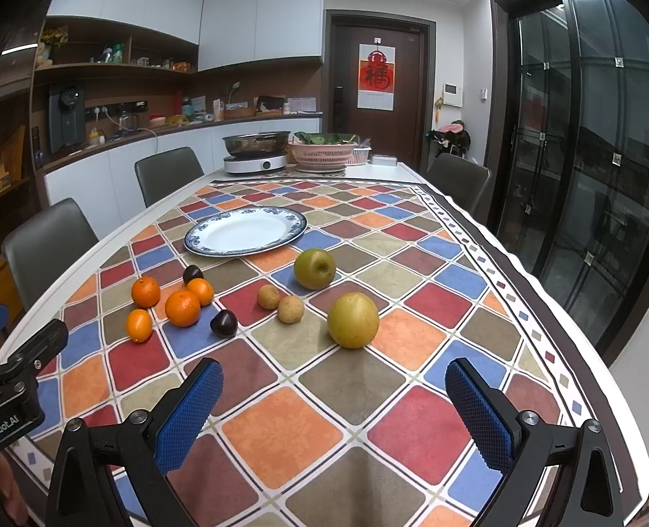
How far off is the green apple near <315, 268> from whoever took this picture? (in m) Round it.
0.30 meters.

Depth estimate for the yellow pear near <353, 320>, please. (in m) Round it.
0.22 meters.

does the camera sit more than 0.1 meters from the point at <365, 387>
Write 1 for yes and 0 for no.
1

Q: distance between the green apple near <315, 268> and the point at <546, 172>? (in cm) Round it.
165 centimeters.

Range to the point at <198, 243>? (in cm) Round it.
41 centimeters.

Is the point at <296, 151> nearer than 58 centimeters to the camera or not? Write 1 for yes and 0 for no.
0

